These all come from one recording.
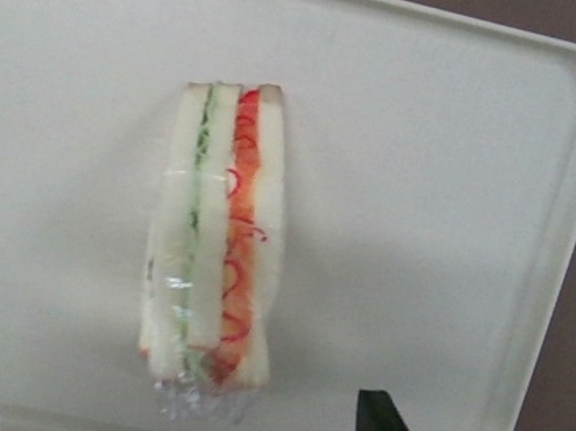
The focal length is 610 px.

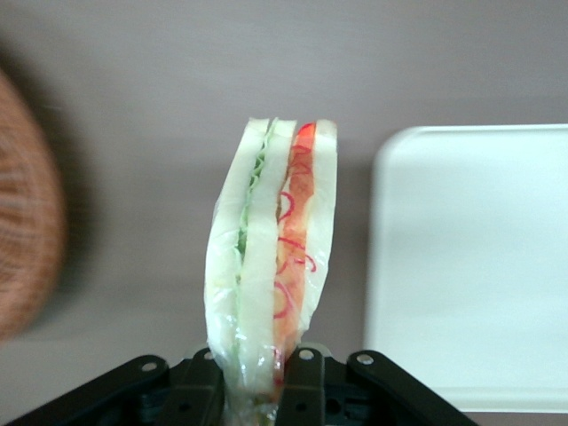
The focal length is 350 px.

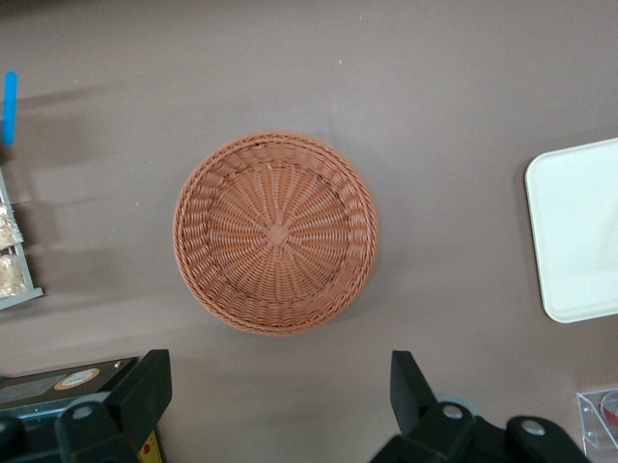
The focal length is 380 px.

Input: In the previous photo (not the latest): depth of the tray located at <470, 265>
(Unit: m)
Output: about 0.294m
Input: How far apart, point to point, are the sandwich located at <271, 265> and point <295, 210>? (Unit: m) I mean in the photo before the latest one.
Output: about 0.022m
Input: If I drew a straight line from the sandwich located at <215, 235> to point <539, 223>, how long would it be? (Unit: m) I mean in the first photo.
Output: about 0.188m
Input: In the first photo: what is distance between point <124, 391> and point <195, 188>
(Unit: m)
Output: about 0.146m
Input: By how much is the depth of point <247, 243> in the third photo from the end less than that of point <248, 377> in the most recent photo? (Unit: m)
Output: 0.388m
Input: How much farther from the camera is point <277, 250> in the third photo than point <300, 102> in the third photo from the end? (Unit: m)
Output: 0.277m
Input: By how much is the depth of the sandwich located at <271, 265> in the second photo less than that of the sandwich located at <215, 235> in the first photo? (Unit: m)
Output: 0.113m
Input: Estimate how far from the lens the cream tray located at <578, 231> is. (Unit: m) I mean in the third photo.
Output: about 0.569m
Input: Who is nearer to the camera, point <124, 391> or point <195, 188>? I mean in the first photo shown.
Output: point <195, 188>
